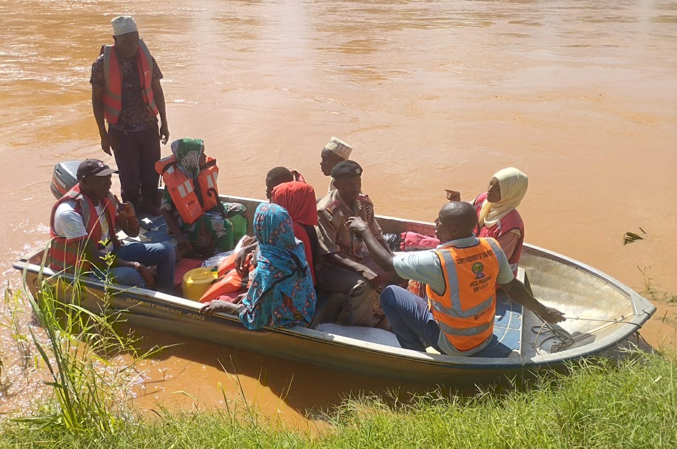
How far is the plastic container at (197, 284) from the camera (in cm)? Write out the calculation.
Endpoints: (182, 278), (217, 278)
Actual size ≈ 27.4 cm
Size in the image = 217 − 182 = 35 px
Focal length ≈ 560 px
Distance from the camera = focal length × actual size ÷ size in the image = 560 × 27.4 ÷ 35 = 438.4 cm
